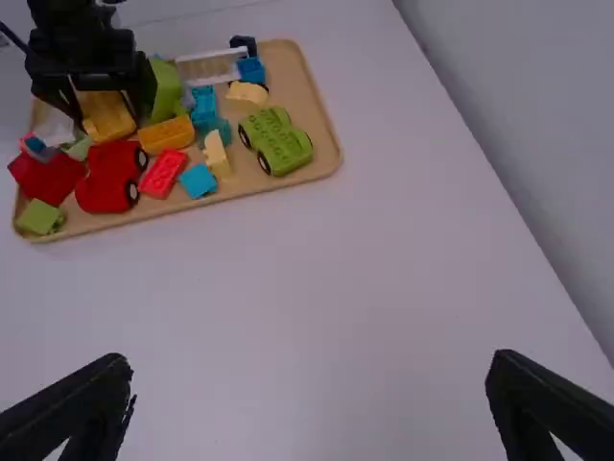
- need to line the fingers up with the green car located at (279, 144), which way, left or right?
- left
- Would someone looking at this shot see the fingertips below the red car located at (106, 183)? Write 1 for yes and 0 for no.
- 1
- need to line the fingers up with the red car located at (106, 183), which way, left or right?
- left
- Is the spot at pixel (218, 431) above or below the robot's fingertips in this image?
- below
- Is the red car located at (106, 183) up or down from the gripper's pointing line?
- down
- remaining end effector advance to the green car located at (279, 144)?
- about 36.6 cm
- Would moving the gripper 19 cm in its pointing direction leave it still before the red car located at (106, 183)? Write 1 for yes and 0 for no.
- 1
